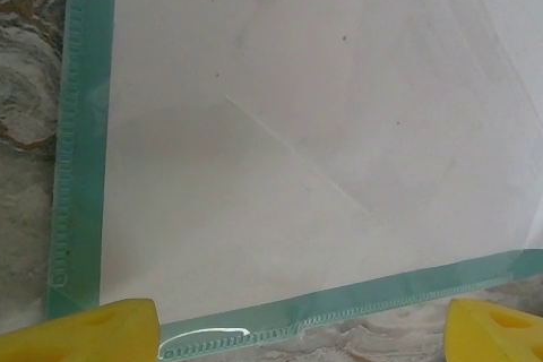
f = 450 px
Prompt: Which way, up or down in the wrist camera picture, should the jaws move so they point straight at the thin teal-green card folder?
Response: Up

